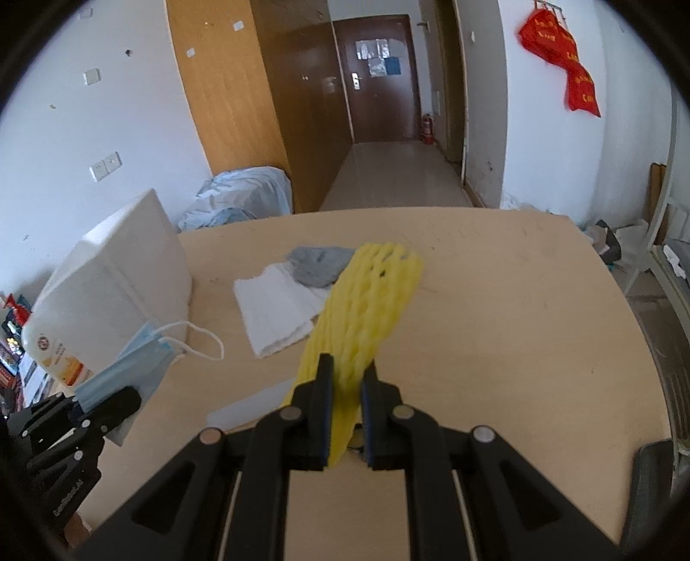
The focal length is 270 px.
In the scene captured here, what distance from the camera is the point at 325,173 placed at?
216.4 cm

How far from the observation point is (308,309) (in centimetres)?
27.8

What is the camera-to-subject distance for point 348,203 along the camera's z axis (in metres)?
2.06

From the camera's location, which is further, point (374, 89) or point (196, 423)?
point (374, 89)

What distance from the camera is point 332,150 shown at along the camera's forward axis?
7.849 feet

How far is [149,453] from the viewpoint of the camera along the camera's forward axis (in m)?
0.18

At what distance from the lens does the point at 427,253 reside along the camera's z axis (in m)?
0.32

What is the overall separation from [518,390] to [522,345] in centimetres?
4.9

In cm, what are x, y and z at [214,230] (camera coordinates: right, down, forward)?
(-26.9, -13.0, 48.3)

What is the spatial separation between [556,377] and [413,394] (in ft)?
0.47

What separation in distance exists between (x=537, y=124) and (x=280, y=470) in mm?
1610

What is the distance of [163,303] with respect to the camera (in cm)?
24.6

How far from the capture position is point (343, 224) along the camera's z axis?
0.40 metres

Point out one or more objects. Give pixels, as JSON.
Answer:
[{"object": "yellow foam net sleeve", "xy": [367, 311]}]

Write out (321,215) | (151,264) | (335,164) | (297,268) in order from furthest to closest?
(335,164), (321,215), (297,268), (151,264)

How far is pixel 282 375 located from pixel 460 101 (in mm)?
2858

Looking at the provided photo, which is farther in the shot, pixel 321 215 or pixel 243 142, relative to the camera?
pixel 243 142

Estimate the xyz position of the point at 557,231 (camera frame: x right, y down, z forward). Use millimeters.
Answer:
(346, -102, 320)
